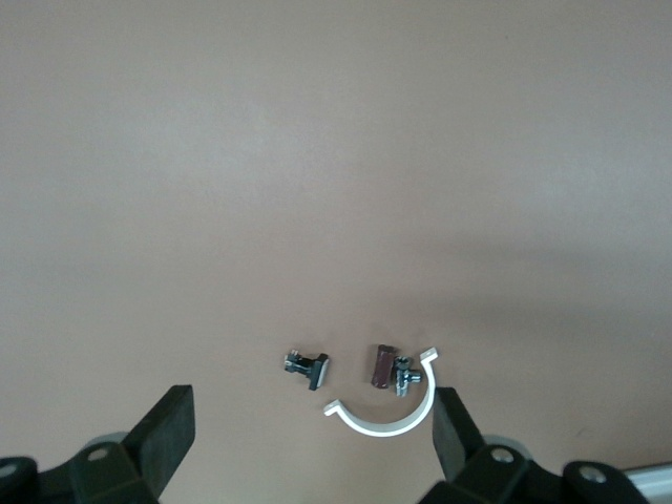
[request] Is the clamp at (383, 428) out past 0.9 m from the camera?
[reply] Nope.
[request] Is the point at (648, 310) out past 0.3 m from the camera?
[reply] Yep.
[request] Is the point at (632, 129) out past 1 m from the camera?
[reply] Nope.
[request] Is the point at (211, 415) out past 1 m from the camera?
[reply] Nope.
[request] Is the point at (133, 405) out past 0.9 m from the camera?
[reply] Nope.
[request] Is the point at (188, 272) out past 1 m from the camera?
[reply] Nope.
